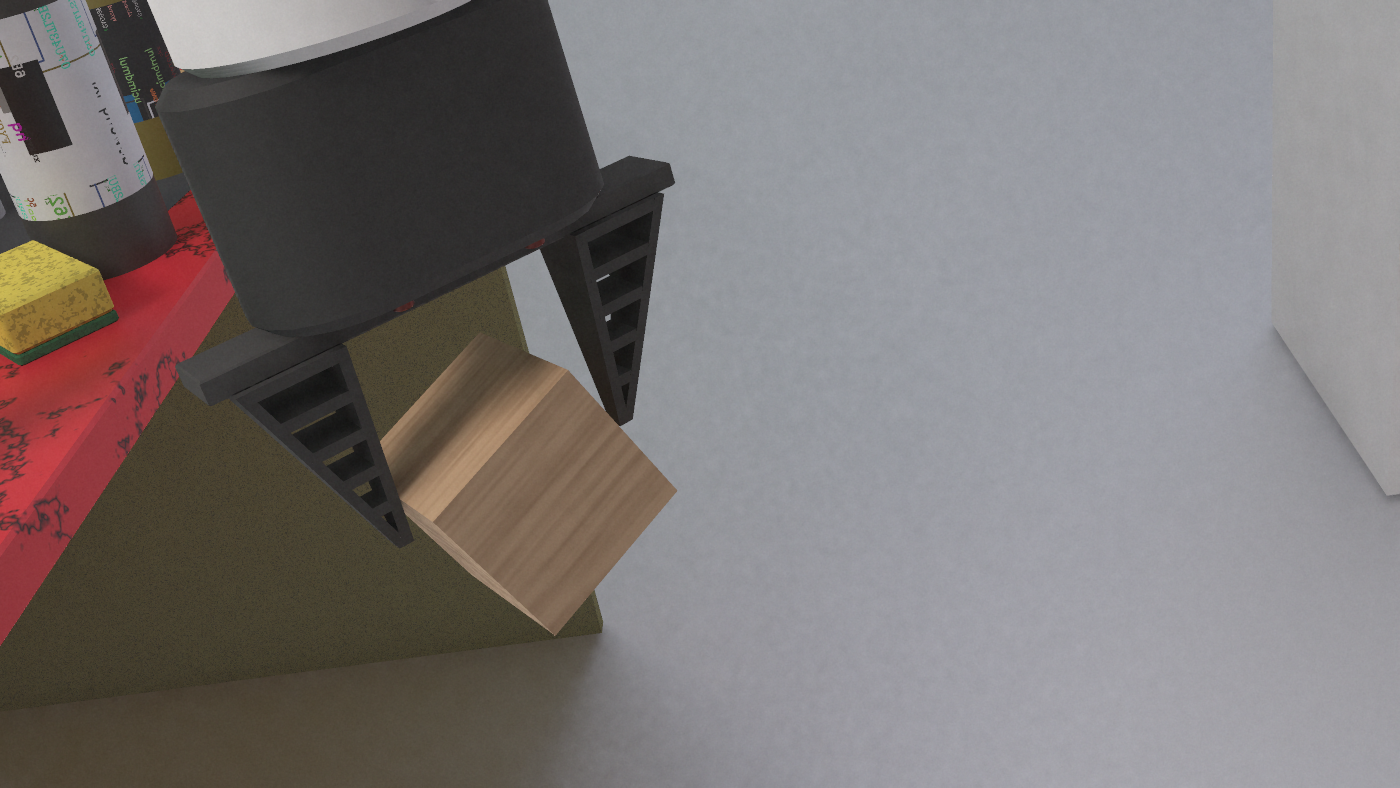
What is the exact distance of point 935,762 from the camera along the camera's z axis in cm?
144.6

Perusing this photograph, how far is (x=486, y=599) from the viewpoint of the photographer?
1696 millimetres

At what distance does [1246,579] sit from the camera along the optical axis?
1.592 m

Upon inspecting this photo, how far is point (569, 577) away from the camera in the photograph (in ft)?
1.174

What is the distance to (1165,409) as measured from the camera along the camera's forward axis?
1898 mm

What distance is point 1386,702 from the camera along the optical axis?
1406 millimetres

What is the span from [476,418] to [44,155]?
0.559 m

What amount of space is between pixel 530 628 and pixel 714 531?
0.270m

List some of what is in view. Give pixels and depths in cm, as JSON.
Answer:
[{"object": "cube", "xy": [523, 478], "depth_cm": 34.4}]

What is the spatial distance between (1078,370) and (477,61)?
1.793m

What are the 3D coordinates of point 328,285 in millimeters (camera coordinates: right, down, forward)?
(-77, -23, 310)

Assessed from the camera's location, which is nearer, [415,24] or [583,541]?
[415,24]

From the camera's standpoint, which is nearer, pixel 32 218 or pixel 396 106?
pixel 396 106

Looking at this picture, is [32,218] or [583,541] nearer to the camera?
[583,541]

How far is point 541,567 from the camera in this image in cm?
35.3

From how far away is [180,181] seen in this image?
0.973 meters

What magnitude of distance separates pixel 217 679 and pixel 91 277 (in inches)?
43.41

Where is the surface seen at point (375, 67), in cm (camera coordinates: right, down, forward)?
(-6.6, -6.6, 30.2)
